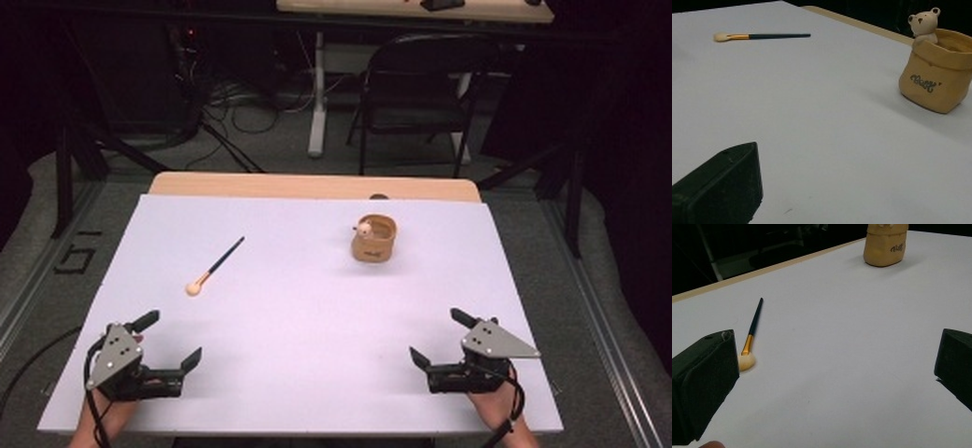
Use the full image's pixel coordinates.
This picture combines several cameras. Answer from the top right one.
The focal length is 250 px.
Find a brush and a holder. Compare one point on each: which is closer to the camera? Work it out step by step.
Brush: at (759, 37), depth ≈ 43.8 cm
Holder: at (941, 68), depth ≈ 26.6 cm
Depths: 26.6 < 43.8
Closer to the camera: holder
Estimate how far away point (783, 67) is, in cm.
36.3
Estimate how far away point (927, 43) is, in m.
0.27
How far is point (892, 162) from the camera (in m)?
0.23
